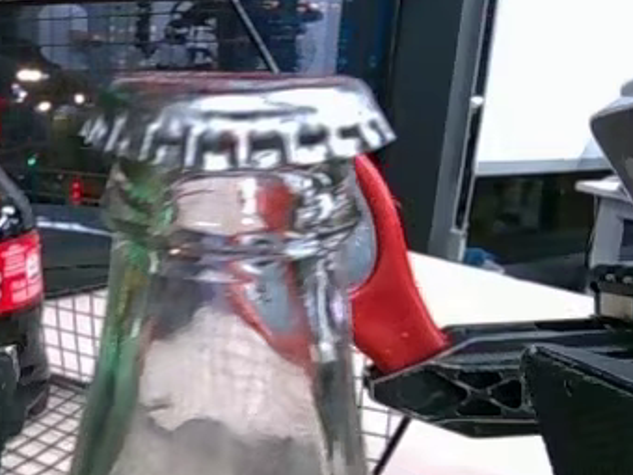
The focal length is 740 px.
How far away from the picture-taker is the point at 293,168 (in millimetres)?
90

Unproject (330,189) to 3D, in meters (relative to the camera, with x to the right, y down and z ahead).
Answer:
(0.001, -0.006, 0.093)

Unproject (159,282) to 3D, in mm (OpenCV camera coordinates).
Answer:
(-20, 6, 91)

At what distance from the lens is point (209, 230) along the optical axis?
0.090 meters

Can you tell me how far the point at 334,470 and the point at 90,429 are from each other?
0.107 feet

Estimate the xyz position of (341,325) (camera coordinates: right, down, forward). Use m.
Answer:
(0.003, 0.012, 0.099)

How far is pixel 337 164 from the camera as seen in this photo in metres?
0.094

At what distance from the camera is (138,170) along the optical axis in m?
0.089

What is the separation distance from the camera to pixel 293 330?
0.094 metres

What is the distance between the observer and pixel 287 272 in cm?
9.3

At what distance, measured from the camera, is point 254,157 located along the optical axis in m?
0.088

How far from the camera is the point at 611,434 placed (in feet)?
0.278

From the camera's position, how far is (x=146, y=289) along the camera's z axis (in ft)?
0.302
